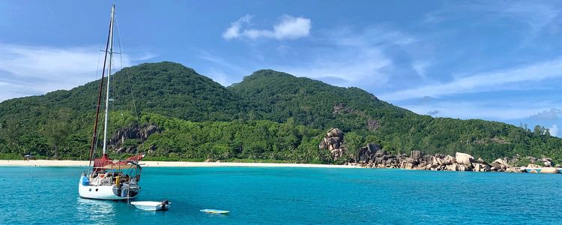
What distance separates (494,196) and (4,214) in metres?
65.4

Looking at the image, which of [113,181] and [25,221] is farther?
[113,181]

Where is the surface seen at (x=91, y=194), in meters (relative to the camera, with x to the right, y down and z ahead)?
(-21.98, 9.49, 46.09)

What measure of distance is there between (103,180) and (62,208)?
5309 mm

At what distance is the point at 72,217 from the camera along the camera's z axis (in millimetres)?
37031

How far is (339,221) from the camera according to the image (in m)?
38.5

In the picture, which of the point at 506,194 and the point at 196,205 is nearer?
the point at 196,205

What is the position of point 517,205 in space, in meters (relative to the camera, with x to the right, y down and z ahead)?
(31.76, 12.53, 53.53)

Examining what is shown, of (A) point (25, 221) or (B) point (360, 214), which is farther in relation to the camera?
(B) point (360, 214)

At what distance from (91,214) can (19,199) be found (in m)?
14.8

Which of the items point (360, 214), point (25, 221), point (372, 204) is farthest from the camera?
point (372, 204)

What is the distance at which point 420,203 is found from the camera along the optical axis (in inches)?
2079

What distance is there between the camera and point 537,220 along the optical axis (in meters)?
43.2

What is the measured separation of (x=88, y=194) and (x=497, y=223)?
44582 mm

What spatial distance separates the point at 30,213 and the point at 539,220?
172 ft

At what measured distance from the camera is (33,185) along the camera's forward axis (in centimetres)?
6128

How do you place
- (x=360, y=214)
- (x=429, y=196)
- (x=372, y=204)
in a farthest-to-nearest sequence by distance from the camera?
1. (x=429, y=196)
2. (x=372, y=204)
3. (x=360, y=214)

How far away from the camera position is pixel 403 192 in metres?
66.3

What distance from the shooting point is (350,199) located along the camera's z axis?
183ft

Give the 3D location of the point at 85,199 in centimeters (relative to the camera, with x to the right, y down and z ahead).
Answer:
(-2304, 1022, 4703)

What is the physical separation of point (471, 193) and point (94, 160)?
58.1 metres

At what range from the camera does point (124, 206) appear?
4325 cm

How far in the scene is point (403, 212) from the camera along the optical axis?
45.1m
